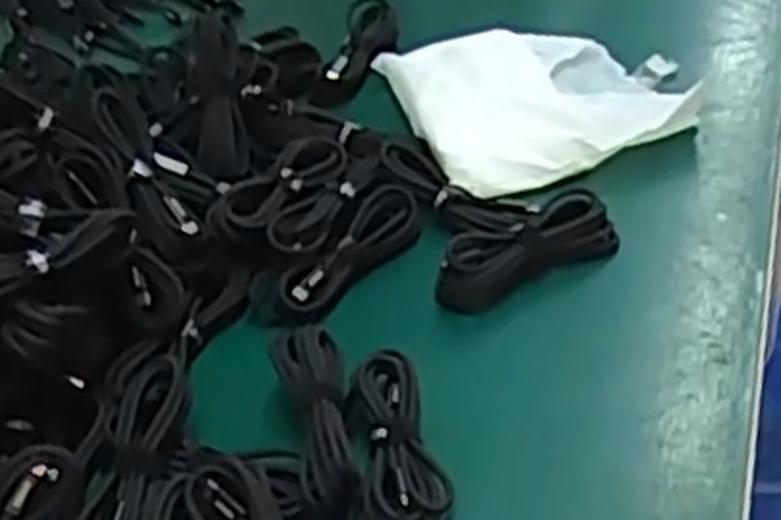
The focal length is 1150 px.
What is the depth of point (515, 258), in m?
0.61
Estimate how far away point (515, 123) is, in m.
0.74
